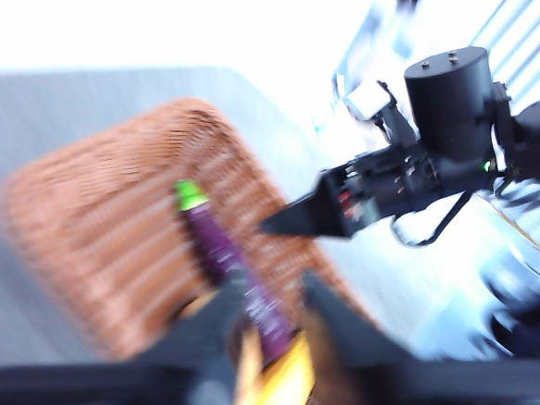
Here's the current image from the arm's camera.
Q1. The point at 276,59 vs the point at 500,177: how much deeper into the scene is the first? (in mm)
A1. 998

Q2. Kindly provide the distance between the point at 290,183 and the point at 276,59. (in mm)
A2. 592

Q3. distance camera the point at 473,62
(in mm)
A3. 265

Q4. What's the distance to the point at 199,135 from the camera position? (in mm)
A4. 428

